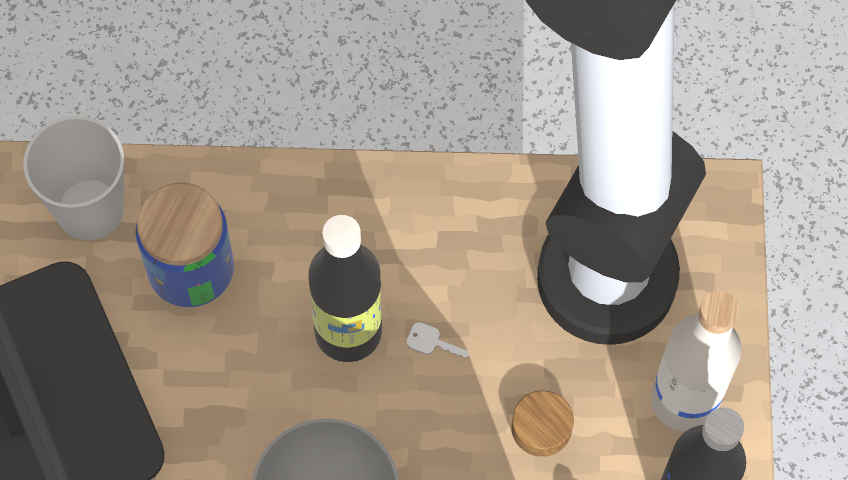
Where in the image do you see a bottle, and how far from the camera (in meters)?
(709,450), 1.715 meters

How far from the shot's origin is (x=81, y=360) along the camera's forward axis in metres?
1.94

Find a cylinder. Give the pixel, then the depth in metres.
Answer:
(542, 423), 1.910 metres

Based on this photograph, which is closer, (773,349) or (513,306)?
(513,306)

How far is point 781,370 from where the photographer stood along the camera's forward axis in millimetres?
2888

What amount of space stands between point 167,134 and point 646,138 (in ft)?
4.77

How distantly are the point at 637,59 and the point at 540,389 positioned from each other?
1.602 feet

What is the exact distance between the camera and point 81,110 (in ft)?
9.90

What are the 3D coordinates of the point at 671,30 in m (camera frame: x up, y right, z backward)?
(0.146, 0.173, -1.546)

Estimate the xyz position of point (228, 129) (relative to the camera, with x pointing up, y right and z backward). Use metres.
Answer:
(0.150, -0.265, -3.010)

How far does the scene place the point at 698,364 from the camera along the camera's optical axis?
1.79m

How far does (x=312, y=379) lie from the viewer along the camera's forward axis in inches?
76.75

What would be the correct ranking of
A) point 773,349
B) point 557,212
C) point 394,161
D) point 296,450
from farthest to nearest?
point 773,349 → point 394,161 → point 296,450 → point 557,212

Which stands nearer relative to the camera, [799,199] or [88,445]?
[88,445]

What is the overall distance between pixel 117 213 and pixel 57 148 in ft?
0.26

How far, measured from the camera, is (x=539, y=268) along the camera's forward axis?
1.96 m

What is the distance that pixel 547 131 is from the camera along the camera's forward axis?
3.01 metres

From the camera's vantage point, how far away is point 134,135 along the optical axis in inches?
118.32

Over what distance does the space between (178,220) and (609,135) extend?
427 millimetres
